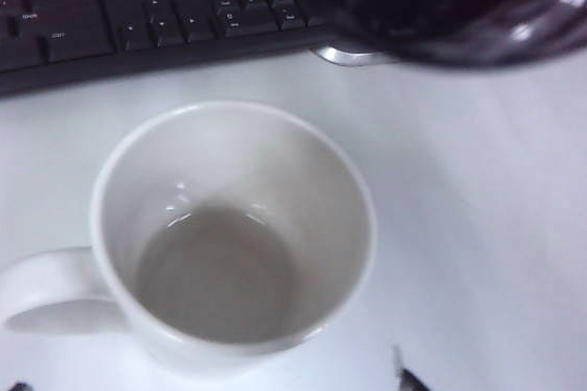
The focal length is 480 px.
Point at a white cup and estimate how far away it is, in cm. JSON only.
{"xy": [269, 202], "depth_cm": 19.5}
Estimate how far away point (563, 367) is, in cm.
26.6
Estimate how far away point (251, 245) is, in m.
0.224
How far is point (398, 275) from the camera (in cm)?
27.4
